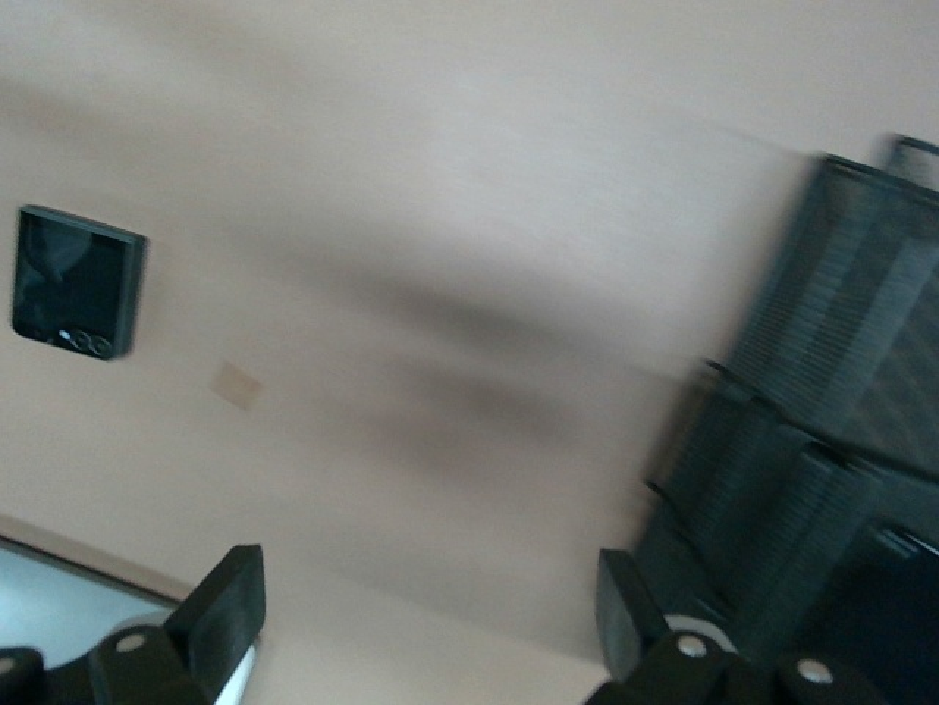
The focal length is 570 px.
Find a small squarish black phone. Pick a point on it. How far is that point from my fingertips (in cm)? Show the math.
Where the fingertips would meet: pixel (435, 561), depth ≈ 16.4 cm
Small squarish black phone: pixel (78, 281), depth ≈ 35.6 cm
Forward = object depth − fingertip depth = 35.6 − 16.4 = 19.2 cm
Right of the fingertips ≈ -23.9 cm
Down from the fingertips ≈ -10.6 cm
Straight-line distance = √(forward² + right² + down²) = √(19.2² + (-23.9)² + (-10.6)²) = 32.4 cm
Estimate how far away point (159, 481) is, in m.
0.40
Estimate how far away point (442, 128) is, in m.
0.34
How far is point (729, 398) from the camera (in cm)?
32.5
